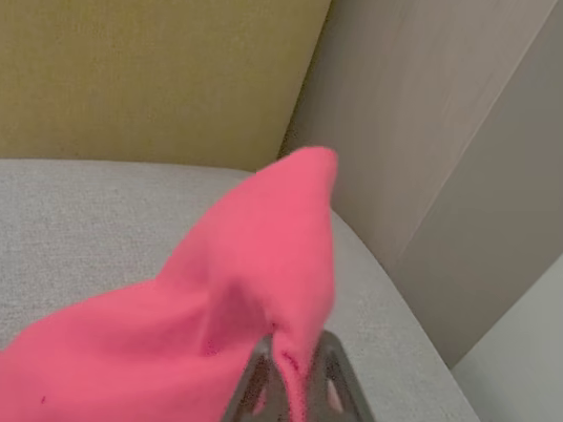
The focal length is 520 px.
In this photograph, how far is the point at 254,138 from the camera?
0.493 metres

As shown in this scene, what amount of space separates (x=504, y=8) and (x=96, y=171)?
0.907 ft

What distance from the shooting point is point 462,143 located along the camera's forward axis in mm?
367

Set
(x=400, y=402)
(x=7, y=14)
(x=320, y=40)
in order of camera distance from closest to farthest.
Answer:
1. (x=400, y=402)
2. (x=7, y=14)
3. (x=320, y=40)

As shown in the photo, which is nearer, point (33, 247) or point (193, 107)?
point (33, 247)

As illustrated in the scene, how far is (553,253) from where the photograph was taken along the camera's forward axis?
1.580 ft

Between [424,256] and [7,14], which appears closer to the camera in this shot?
[7,14]

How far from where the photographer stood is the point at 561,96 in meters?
0.346

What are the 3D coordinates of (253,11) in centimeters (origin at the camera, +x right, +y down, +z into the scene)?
(-2.0, -14.4, 41.0)

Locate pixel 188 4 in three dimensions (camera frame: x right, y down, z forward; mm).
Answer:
(-64, -140, 389)

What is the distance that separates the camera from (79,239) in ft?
0.951

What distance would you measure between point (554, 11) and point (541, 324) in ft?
1.036

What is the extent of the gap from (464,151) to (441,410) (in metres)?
0.180

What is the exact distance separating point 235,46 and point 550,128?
9.29 inches

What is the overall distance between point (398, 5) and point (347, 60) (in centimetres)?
6.7

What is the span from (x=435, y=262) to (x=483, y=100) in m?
0.142

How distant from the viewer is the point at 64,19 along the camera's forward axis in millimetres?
368

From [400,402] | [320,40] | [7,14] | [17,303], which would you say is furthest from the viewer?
[320,40]

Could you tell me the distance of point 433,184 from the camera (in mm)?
389

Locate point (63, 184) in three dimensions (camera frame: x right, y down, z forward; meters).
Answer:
(-0.134, -0.016, 0.328)

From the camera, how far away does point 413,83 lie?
1.349 feet

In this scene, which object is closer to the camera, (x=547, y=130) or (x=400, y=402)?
(x=400, y=402)

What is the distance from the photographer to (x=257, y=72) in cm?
44.7
